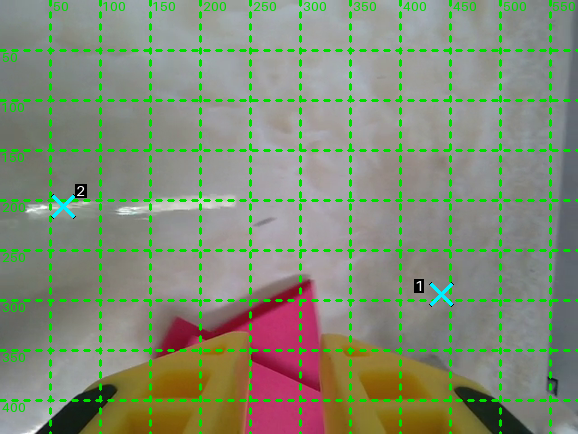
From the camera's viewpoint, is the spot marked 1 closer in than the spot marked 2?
no
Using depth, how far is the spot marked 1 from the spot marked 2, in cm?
25.4 centimetres
